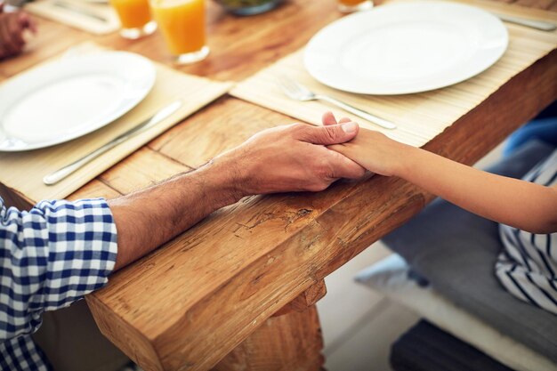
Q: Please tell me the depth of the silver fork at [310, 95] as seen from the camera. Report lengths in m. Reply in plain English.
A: The silver fork at [310, 95] sits 1.161 meters from the camera.
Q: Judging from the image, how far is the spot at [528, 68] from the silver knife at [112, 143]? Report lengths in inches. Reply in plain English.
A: The spot at [528, 68] and the silver knife at [112, 143] are 21.6 inches apart.
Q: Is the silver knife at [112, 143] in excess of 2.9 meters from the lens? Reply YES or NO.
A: NO
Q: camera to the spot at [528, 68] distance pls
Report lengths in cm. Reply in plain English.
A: The range from the camera to the spot at [528, 68] is 113.3 centimeters.
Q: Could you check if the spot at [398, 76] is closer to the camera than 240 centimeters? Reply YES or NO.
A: YES
